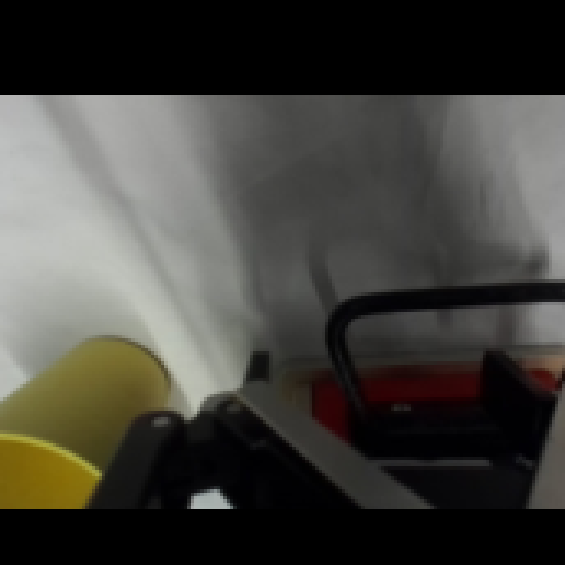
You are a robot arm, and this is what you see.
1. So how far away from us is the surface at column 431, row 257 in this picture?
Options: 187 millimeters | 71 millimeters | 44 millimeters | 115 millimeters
187 millimeters
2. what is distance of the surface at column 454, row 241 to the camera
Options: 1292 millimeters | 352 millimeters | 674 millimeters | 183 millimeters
183 millimeters
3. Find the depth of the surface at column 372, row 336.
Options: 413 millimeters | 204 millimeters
204 millimeters
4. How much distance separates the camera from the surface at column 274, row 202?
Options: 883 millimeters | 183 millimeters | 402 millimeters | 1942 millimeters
183 millimeters
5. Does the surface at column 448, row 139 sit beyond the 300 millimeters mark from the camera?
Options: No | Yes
No
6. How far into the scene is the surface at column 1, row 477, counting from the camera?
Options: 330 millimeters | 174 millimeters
174 millimeters
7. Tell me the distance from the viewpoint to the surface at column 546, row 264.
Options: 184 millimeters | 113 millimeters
184 millimeters
